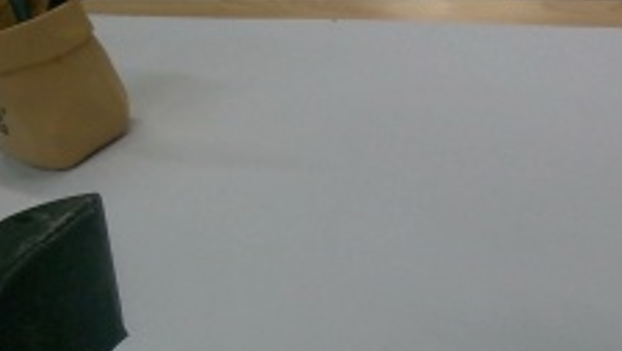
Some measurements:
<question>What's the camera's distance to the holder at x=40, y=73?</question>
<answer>12.4 in.</answer>
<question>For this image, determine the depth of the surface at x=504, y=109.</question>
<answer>11.3 in.</answer>
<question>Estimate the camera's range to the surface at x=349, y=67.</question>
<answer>14.5 in.</answer>
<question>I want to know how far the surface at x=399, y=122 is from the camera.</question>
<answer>11.7 in.</answer>
